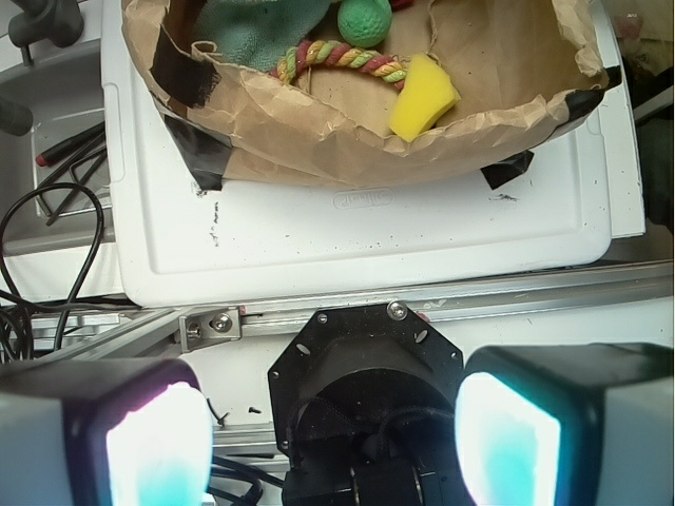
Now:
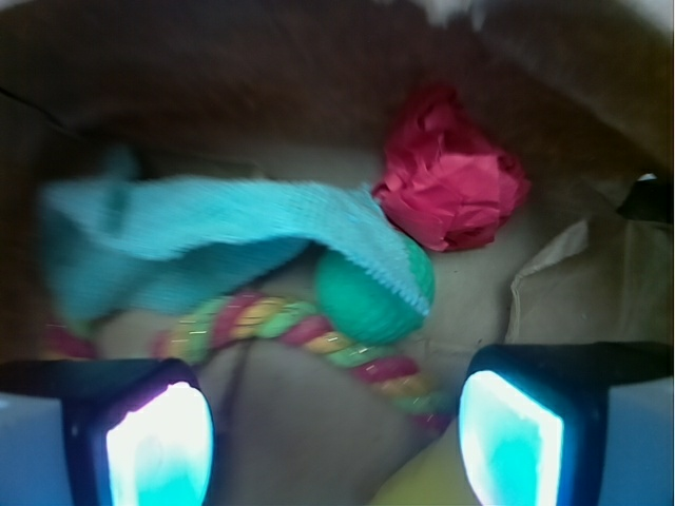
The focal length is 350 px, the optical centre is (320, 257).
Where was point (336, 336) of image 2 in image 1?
[353, 50]
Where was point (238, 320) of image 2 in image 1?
[306, 52]
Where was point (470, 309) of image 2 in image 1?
[413, 31]
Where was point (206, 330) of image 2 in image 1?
[293, 56]
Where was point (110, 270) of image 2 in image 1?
[240, 44]
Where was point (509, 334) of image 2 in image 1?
[433, 38]
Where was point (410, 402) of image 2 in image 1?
[393, 77]
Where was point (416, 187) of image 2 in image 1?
out of view
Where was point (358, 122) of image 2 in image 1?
out of view
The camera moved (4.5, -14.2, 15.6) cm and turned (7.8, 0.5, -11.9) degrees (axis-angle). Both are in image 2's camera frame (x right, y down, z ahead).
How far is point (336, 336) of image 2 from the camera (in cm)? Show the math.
In image 1: (353, 50)
Lens distortion: small
Corrected for the turn = (353, 50) rotated by (-7.8, -0.5, 11.9) degrees = (382, 120)
Shift in y = 120 − 336 = -216 px
Pixels from centre = 120 − 257 = -137 px
Depth = (focal length × move down − pixels from centre × move ahead) / shift = (350 × (-14.2) − (-137) × 15.6) / (-216) = (-4970 − (-2137.2)) / (-216) = -2832.8 / (-216) = 13.1 cm
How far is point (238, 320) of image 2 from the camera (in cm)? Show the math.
In image 1: (306, 52)
Lens distortion: small
Corrected for the turn = (306, 52) rotated by (-7.8, -0.5, 11.9) degrees = (339, 112)
Shift in y = 112 − 320 = -208 px
Pixels from centre = 112 − 257 = -145 px
Depth = (focal length × move down − pixels from centre × move ahead) / shift = (350 × (-14.2) − (-145) × 15.6) / (-208) = (-4970 − (-2262)) / (-208) = -2708 / (-208) = 13.0 cm
